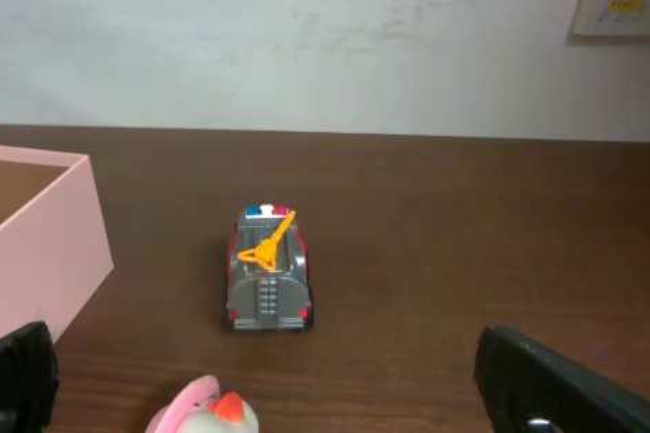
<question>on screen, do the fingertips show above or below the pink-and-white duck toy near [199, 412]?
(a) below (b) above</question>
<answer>(b)</answer>
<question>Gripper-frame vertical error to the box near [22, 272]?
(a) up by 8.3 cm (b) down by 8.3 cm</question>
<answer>(b)</answer>
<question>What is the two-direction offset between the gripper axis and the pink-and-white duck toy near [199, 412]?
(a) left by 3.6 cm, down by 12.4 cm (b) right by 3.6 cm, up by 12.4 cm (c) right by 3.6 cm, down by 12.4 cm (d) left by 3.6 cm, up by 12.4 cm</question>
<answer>(a)</answer>
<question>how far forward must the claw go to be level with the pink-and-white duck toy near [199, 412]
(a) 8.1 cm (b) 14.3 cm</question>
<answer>(a)</answer>
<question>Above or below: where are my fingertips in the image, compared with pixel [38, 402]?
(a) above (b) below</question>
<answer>(a)</answer>
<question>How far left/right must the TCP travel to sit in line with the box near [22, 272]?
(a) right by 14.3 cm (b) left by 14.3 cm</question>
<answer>(b)</answer>
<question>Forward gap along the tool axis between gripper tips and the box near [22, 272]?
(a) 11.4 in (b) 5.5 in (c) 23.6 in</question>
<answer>(b)</answer>
